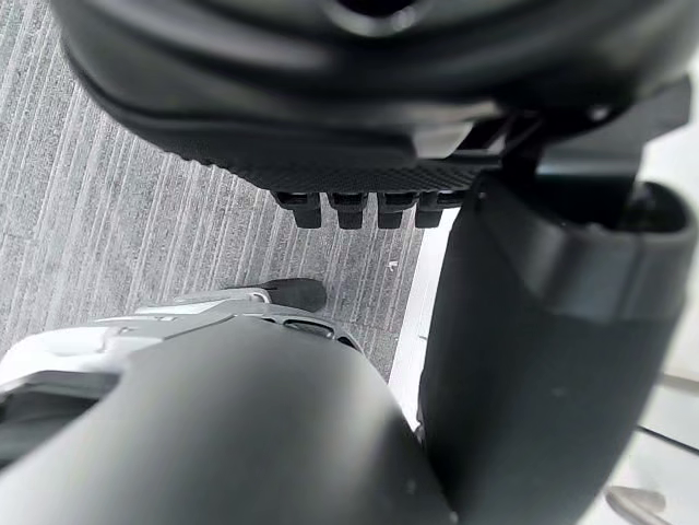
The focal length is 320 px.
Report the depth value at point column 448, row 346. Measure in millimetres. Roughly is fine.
61mm.

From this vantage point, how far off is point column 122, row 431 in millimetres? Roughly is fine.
66mm.

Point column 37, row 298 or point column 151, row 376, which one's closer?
Point column 151, row 376.

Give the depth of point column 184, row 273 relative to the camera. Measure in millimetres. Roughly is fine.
547mm.

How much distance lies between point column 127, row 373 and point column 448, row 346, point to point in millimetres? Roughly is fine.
81mm.

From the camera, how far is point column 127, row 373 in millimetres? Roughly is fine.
84mm.

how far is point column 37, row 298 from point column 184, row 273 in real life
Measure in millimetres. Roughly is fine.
224mm.

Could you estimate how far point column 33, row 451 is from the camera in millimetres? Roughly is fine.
69mm.

